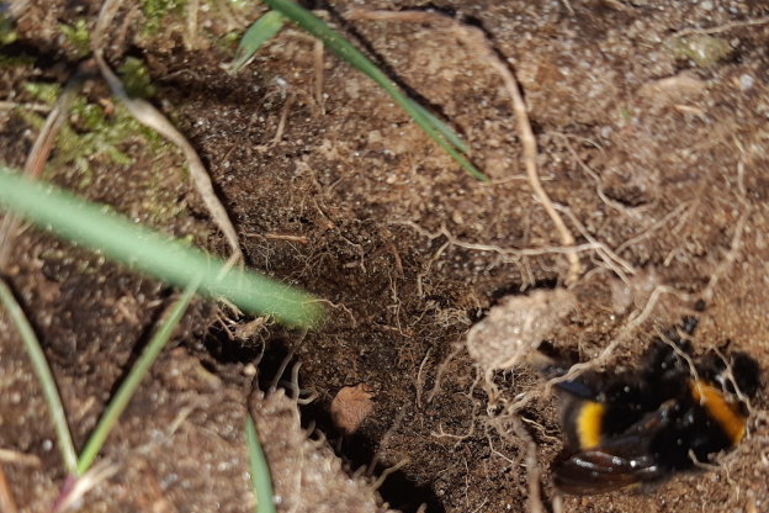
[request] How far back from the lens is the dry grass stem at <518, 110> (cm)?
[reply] 12.1
